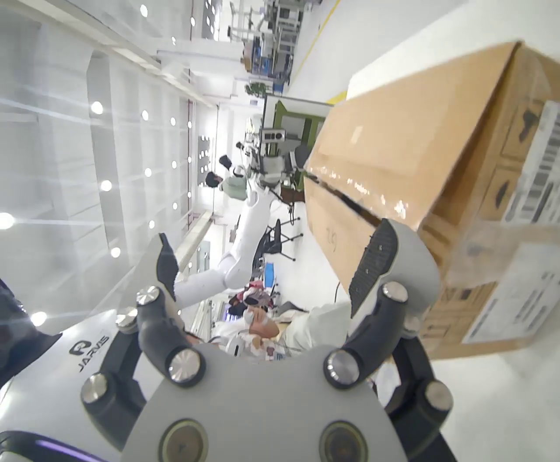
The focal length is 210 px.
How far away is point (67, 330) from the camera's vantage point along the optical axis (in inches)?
15.24

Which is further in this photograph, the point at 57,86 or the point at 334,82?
the point at 57,86

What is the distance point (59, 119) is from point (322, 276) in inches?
188.68

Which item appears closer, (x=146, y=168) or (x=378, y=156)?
(x=378, y=156)

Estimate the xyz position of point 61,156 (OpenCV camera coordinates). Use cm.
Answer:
(-364.4, -109.9, 332.7)

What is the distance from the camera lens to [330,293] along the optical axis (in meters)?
1.977

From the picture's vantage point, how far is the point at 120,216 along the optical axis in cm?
470.7

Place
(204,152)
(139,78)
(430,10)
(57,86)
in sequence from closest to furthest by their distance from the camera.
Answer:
(430,10), (57,86), (139,78), (204,152)

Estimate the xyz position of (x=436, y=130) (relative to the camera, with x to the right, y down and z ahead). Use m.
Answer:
(0.111, -0.062, 0.133)

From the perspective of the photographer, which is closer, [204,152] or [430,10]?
[430,10]

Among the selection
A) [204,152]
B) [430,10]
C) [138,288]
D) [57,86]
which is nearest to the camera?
[138,288]

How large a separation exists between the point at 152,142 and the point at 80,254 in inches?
122.01

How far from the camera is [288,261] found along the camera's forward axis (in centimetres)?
373.0

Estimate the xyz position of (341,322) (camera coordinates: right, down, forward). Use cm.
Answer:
(29.1, 43.2, 86.7)

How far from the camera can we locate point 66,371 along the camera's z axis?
0.304 m

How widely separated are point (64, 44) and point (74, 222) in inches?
119.60

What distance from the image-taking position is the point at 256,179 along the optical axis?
20.68 inches

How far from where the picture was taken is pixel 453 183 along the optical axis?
0.124m

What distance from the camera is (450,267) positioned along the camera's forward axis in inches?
5.08

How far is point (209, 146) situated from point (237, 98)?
169.7 centimetres

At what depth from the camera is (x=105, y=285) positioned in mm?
4571

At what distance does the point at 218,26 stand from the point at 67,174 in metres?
5.017

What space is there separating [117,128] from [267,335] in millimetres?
5283
